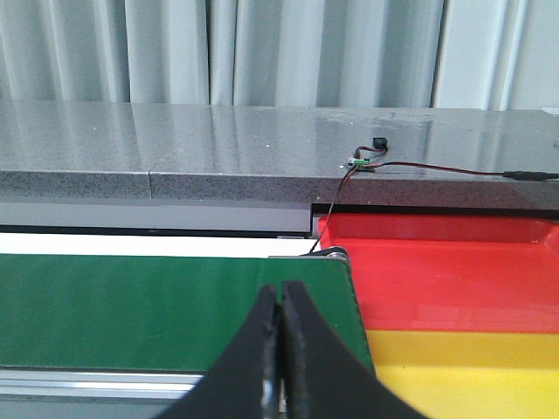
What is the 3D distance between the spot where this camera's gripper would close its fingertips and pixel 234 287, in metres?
0.256

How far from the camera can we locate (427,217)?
1.938 ft

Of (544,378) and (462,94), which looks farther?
(462,94)

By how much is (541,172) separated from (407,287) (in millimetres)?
254

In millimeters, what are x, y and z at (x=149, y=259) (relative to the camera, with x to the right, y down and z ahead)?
(-120, 57, 409)

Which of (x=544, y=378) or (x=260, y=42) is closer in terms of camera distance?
(x=544, y=378)

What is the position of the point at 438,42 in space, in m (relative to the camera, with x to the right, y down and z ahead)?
(0.410, -0.398, 1.098)

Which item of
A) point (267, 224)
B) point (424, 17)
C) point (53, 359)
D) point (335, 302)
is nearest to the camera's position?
point (53, 359)

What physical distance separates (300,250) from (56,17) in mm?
936

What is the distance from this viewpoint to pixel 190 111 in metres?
1.046

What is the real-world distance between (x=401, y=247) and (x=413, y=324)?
0.701 feet

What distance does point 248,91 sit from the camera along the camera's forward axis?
3.727 feet

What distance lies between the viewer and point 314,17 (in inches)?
42.09

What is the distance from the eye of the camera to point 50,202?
0.617 m

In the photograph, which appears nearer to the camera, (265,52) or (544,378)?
(544,378)

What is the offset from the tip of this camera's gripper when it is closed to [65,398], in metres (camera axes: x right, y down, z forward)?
(-0.141, 0.098, 0.167)

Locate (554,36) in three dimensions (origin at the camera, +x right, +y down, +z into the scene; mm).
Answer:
(673, -396, 1050)

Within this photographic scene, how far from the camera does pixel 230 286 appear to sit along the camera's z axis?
0.368m

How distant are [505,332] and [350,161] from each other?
305mm

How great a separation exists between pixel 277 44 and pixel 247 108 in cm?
20.2

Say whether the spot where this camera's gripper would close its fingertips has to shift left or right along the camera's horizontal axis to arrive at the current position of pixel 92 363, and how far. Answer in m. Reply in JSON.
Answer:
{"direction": "left", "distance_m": 0.123}

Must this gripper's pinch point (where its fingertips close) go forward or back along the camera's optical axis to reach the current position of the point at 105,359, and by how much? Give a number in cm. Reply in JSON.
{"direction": "forward", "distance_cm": 17.1}

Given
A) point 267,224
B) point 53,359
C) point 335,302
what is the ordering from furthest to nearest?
point 267,224, point 335,302, point 53,359

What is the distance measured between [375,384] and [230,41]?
43.88 inches

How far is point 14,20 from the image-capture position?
1.111 m

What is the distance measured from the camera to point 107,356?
0.289 meters

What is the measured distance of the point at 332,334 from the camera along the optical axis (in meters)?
0.086
